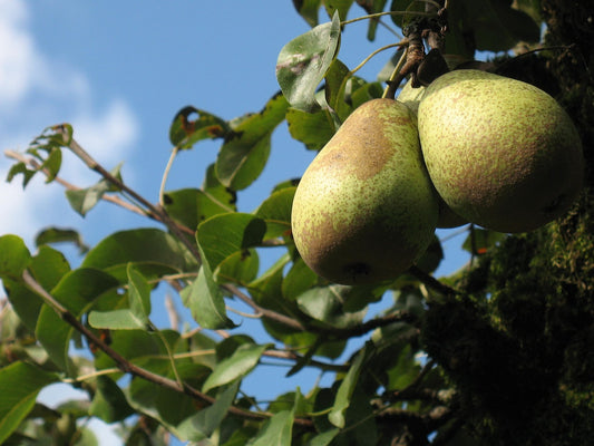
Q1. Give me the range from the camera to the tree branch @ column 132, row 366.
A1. approximately 689mm

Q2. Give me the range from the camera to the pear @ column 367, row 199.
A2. approximately 473mm

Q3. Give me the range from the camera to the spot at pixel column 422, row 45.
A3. approximately 546mm

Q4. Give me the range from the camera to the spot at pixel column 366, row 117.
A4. approximately 516mm

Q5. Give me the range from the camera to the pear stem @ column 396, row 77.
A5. approximately 545mm

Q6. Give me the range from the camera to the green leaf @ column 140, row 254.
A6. approximately 742mm

